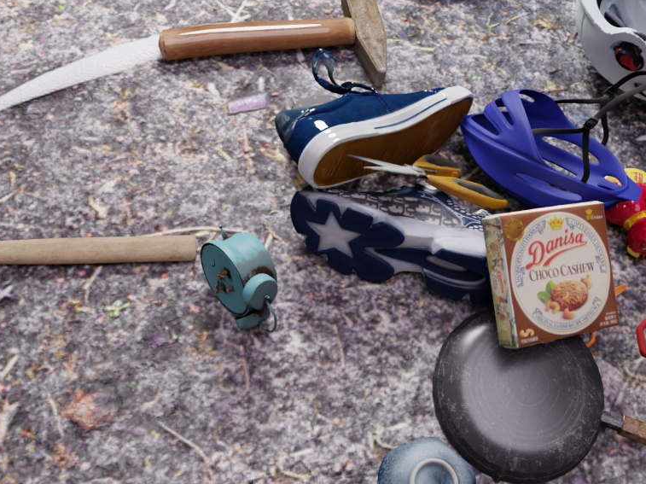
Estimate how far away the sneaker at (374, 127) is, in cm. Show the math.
Edges: (274, 118), (463, 118)
True size across the line of sight ≈ 23.1 cm
Size in pixels = 463 − 274 = 189 px
Focal length ≈ 780 px
Depth = focal length × true size / size in pixels = 780 × 23.1 / 189 = 95.3 cm
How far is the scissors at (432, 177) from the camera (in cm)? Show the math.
Edges: (350, 155), (505, 208)
True size across the line of sight ≈ 19.3 cm
Size in pixels = √((505 − 350)² + (208 − 155)²) = 164 px
Depth = focal length × true size / size in pixels = 780 × 19.3 / 164 = 91.8 cm
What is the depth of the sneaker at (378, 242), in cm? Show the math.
Edges: (290, 210), (485, 253)
True size across the line of sight ≈ 24.0 cm
Size in pixels = √((485 − 290)² + (253 − 210)²) = 200 px
Depth = focal length × true size / size in pixels = 780 × 24.0 / 200 = 93.6 cm
